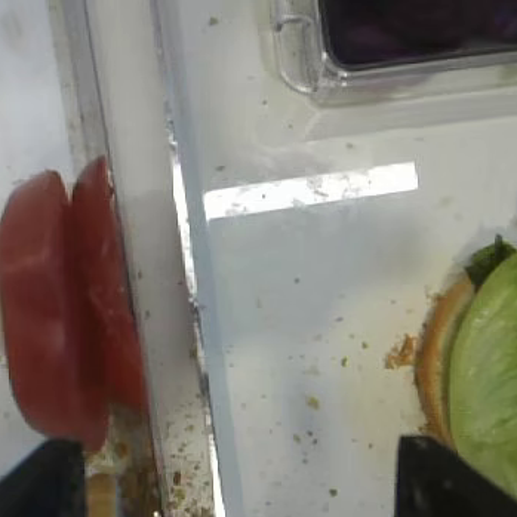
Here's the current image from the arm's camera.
how far forward along the tool axis is the tomato slice at (94, 218) relative to the finger tips Answer: 9.7 cm
How much left-right adjustment before the fingers are lined up with the tomato slice at (94, 218)? Answer: left by 4.0 cm
